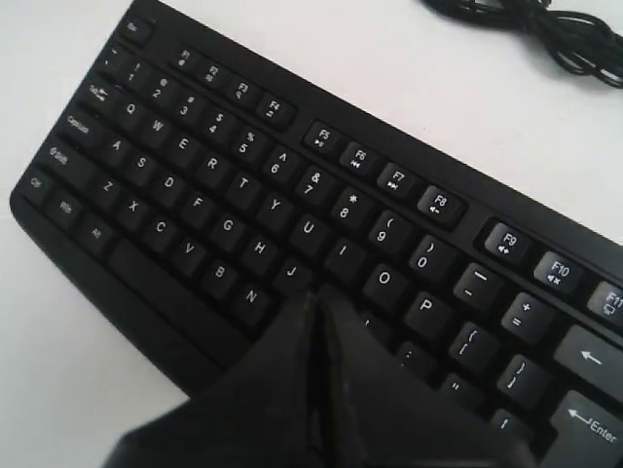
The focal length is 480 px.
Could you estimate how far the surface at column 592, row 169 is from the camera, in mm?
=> About 198 mm
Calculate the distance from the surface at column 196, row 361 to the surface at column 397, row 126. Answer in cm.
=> About 14.0 cm
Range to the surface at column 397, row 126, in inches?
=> About 8.8 in
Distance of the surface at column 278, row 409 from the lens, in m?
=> About 0.064 m
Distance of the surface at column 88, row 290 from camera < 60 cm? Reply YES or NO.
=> YES
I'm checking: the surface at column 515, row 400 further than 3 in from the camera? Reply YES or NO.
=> YES
